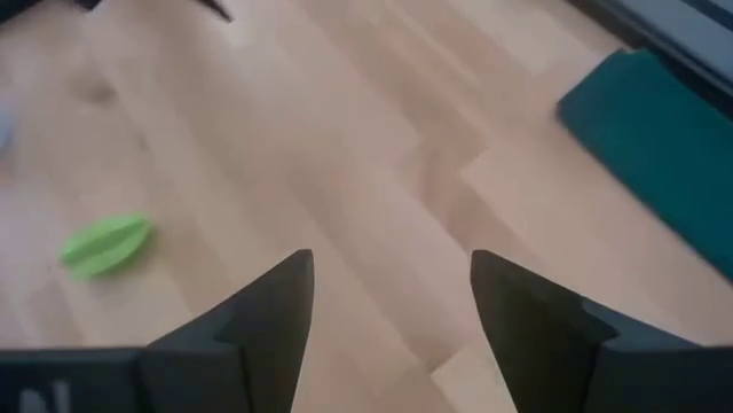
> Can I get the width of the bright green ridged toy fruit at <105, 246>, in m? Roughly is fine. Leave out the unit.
0.05
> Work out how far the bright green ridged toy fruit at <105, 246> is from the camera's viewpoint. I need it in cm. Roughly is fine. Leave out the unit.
34
